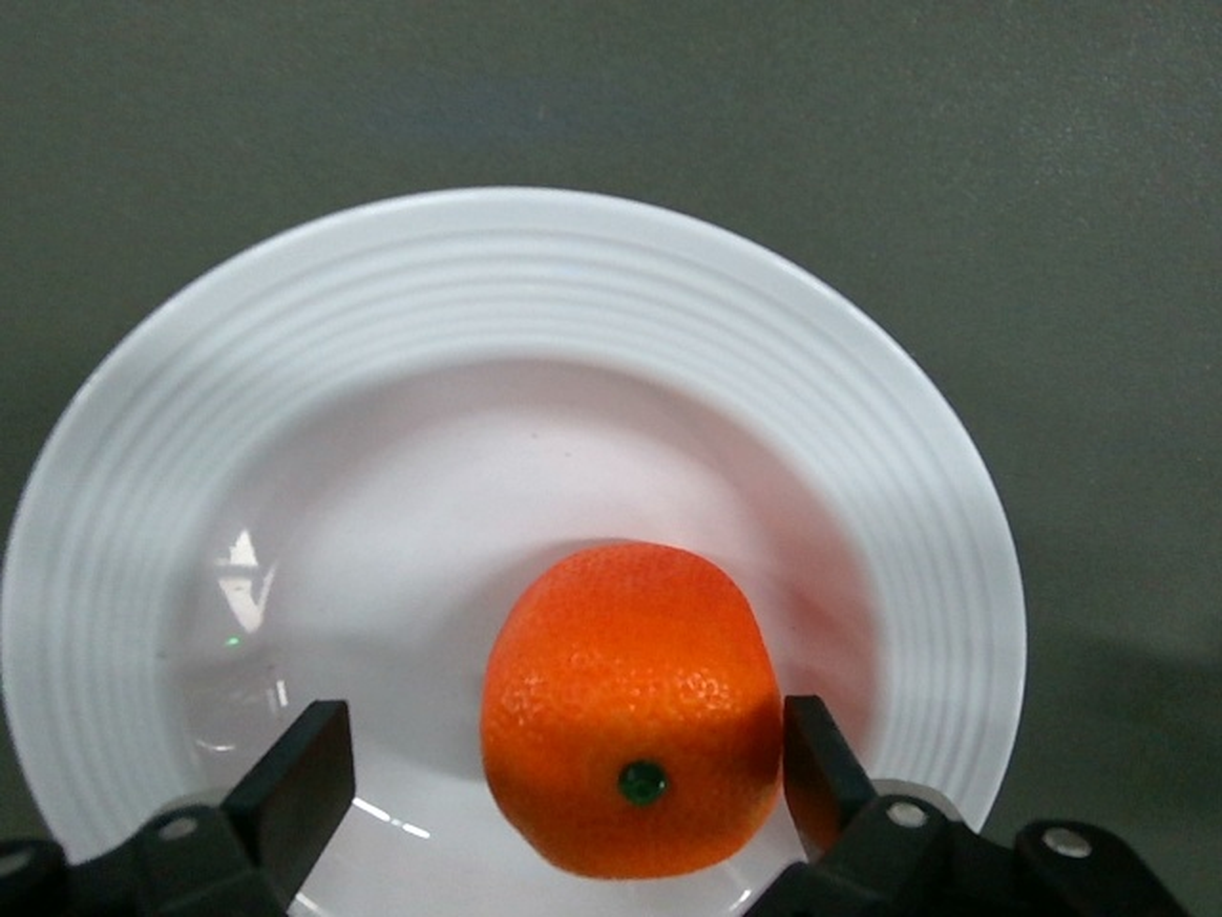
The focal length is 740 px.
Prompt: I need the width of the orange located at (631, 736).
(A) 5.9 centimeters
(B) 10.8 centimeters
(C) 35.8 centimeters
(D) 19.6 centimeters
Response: A

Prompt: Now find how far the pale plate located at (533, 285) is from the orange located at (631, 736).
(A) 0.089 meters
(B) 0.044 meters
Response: A

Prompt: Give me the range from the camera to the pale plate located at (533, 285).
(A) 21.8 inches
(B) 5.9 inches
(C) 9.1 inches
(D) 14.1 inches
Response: B

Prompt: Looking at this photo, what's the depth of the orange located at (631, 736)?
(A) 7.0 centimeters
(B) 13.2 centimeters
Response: B

